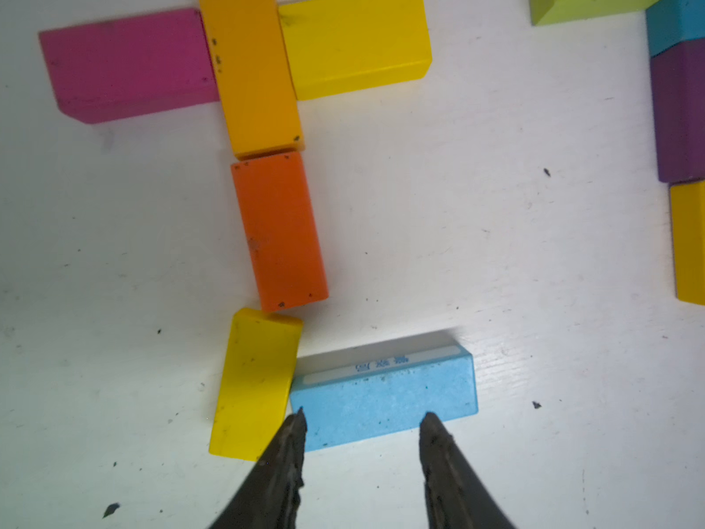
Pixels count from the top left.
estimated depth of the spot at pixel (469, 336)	15.1 centimetres
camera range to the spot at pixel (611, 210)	15.0 centimetres
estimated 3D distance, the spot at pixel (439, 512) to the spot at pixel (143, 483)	14.9 centimetres
